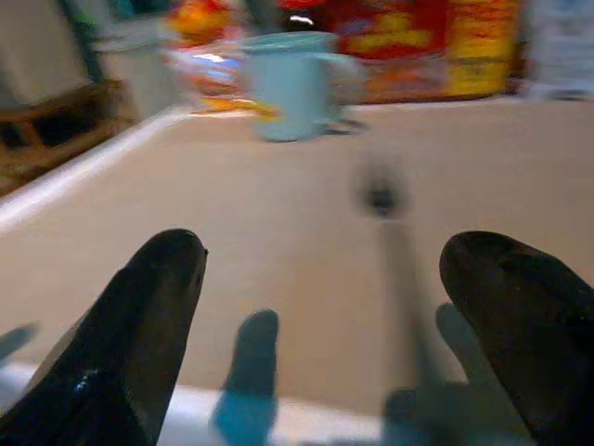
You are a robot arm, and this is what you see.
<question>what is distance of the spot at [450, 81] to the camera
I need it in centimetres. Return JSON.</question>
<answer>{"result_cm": 37.5}</answer>
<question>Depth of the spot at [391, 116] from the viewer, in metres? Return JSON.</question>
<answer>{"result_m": 0.362}</answer>
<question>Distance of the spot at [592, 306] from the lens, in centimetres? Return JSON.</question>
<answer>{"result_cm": 6.3}</answer>
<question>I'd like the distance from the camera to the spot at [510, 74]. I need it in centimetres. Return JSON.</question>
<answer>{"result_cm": 36.1}</answer>
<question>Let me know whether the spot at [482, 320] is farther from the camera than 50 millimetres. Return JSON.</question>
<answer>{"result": true}</answer>
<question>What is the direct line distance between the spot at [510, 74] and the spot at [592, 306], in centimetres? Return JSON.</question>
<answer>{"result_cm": 37.0}</answer>
